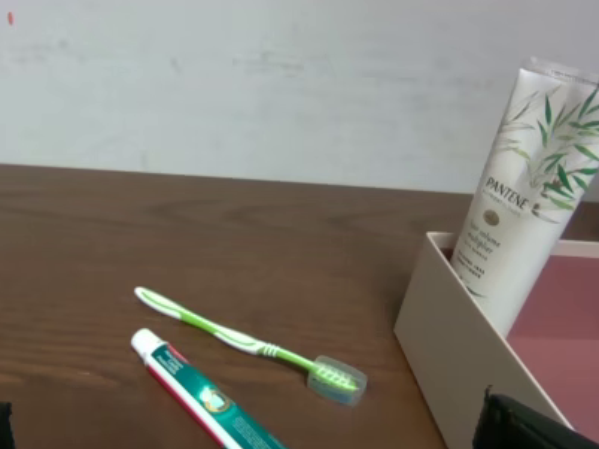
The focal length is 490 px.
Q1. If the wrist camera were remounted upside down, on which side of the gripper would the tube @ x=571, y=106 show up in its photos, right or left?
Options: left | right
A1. left

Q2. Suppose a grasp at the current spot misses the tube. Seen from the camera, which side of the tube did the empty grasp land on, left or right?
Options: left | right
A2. left

